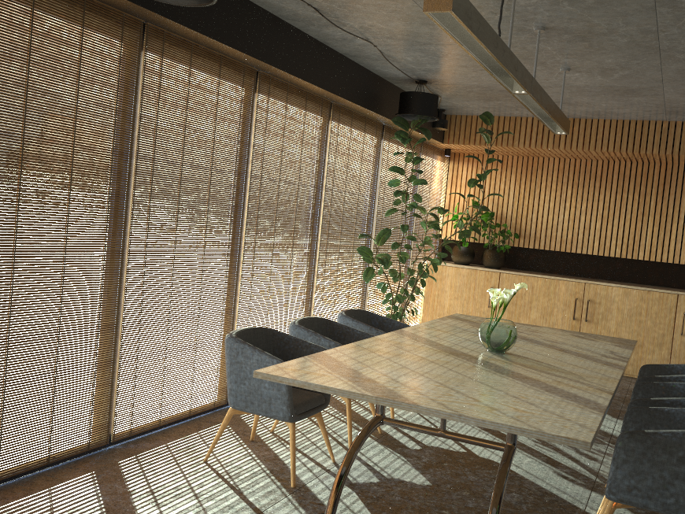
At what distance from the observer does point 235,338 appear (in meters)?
4.93

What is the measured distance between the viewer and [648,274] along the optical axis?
33.9ft

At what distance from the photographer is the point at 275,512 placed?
4.28m

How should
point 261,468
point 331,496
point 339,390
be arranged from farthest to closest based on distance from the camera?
point 261,468, point 331,496, point 339,390

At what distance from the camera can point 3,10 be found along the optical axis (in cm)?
396

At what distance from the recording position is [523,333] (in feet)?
21.1

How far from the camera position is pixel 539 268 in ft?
36.1

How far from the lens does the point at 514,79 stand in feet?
15.6

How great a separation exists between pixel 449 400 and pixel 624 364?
7.34ft

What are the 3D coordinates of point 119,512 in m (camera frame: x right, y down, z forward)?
(-1.30, 1.48, 4.10)

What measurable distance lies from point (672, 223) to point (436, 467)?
257 inches

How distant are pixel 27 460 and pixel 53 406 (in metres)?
0.36

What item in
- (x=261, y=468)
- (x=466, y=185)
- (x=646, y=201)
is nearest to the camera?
(x=261, y=468)

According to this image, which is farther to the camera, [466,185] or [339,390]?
[466,185]

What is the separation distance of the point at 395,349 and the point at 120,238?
2.10 meters

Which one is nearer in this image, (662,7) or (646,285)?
(662,7)

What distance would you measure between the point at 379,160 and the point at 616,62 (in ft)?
10.8

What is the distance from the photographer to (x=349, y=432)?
5.55 metres

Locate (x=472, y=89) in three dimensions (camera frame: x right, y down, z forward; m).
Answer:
(1.55, -1.99, 8.24)

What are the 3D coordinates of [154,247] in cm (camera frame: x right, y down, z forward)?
(-142, -7, 530)

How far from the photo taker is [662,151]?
9007 millimetres

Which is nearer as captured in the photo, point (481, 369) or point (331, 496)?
point (331, 496)

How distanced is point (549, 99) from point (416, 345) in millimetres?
2425
